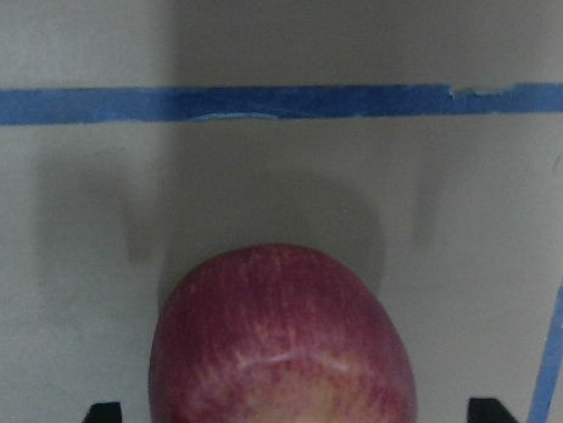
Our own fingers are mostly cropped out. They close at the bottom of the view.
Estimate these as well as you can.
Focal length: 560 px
How far are the fingers' ends from the red apple at column 283, row 399, in cm? Reply in plain English.
3.0 cm in a straight line.
